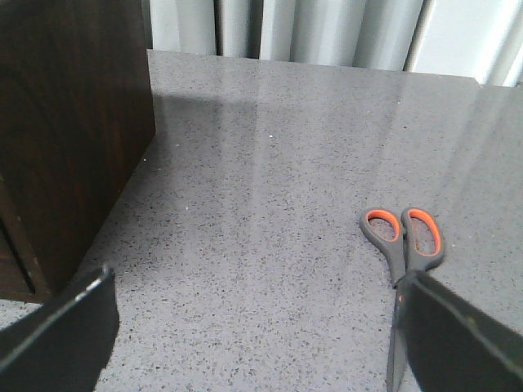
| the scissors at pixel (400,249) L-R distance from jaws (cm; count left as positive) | -12.4 |
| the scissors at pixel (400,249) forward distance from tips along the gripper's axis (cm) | 21.5 |
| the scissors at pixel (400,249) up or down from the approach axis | down |
